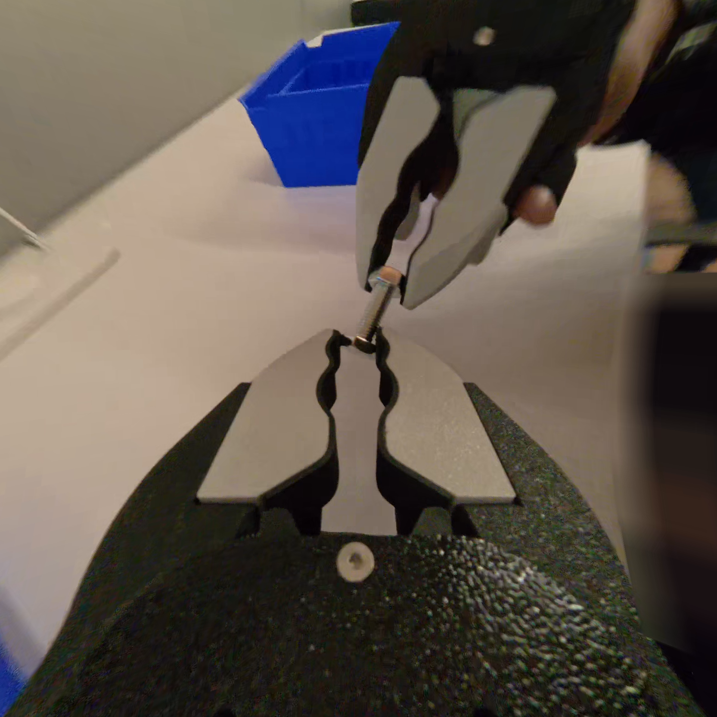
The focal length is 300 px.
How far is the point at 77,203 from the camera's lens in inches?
19.45

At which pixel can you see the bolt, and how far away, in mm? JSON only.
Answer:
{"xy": [374, 310], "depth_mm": 136}

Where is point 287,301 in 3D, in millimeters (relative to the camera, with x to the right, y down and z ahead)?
(-70, -56, 295)

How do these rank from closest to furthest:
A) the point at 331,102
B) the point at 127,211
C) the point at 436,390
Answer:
the point at 436,390 < the point at 331,102 < the point at 127,211

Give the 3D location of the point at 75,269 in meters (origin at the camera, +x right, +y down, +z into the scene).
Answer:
(-0.362, -0.114, 0.385)

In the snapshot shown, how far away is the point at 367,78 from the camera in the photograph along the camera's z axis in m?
0.435

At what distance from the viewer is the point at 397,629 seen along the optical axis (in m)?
0.043

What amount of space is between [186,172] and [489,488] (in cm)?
62.6

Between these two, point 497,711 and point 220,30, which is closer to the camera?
point 497,711

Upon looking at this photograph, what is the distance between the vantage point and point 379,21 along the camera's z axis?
89.0 cm

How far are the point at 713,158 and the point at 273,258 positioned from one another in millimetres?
528

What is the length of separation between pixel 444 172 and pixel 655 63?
0.408 feet

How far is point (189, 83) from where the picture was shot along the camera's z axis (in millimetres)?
584

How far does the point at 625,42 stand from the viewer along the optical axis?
12.5cm

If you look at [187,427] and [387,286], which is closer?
[387,286]

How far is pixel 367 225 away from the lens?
0.453 ft

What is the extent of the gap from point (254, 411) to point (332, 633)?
0.055 meters

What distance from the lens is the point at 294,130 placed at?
0.339 m
